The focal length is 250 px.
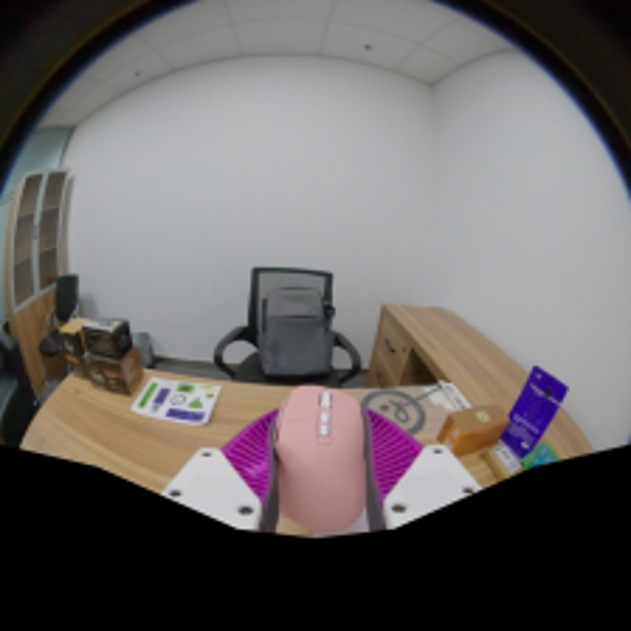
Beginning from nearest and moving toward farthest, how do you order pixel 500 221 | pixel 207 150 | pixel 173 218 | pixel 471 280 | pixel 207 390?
pixel 207 390 < pixel 500 221 < pixel 471 280 < pixel 207 150 < pixel 173 218

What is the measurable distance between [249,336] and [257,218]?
2.598 ft

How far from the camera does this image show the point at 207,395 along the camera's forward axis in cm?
50.5

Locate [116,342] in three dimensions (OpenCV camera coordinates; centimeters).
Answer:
(-43.2, 6.0, 39.9)

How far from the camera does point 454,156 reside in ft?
3.913

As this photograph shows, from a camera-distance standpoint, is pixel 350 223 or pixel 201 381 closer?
pixel 201 381

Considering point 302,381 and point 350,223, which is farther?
point 350,223

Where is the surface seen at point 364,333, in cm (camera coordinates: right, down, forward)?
(36.6, 14.2, 182.8)

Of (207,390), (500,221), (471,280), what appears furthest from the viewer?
(471,280)

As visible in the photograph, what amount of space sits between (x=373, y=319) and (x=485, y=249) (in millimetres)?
966

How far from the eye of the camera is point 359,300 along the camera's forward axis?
1.735 m

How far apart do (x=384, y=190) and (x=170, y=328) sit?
1877 mm

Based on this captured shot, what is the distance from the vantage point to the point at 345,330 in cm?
180.7

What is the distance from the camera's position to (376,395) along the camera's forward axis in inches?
22.53

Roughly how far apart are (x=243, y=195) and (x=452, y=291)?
1473mm

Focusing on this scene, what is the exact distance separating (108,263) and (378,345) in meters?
2.149

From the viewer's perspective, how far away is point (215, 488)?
0.064 meters

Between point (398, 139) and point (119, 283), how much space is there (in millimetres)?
2407

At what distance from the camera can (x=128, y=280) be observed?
1515 millimetres

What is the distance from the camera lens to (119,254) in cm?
143.6

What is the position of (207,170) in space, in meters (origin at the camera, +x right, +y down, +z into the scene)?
(-0.732, -0.971, 1.328)

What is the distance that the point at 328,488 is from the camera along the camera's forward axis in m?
0.096

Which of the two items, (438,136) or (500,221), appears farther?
(438,136)
